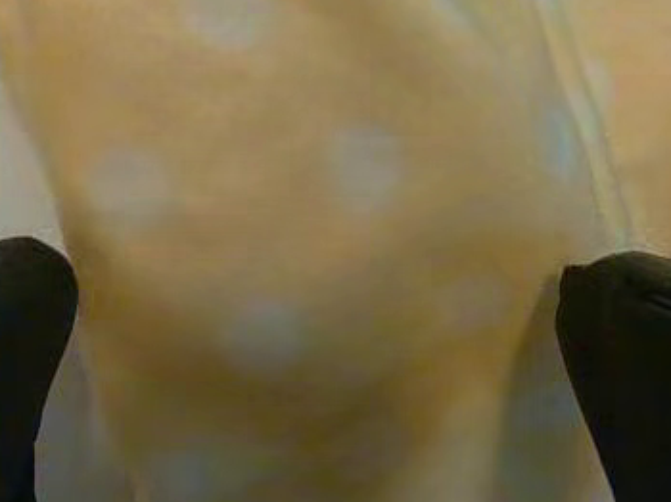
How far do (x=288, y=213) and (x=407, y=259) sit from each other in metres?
0.016

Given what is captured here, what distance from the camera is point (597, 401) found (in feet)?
0.309

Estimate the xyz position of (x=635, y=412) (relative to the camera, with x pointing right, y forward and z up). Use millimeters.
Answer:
(32, 87, -17)

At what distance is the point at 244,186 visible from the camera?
95 mm

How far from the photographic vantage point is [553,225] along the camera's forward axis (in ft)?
0.345

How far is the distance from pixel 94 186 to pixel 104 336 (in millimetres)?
20

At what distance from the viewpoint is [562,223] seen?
4.18 inches

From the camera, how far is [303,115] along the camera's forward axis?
0.096 m

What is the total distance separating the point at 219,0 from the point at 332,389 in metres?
0.051

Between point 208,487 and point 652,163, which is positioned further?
point 652,163

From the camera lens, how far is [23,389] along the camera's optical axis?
80 mm

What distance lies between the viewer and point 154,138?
3.76 inches

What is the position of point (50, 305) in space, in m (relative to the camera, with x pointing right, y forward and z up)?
(-0.032, 0.087, -0.006)

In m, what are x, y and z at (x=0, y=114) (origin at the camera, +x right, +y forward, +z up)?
(-0.063, 0.142, 0.026)

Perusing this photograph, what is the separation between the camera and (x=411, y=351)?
103 mm

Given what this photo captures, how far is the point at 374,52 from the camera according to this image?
9.8 centimetres

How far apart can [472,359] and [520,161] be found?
0.027 meters

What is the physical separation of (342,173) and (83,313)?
38 mm

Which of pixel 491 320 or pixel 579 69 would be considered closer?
pixel 491 320

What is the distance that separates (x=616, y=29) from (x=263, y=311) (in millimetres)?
98
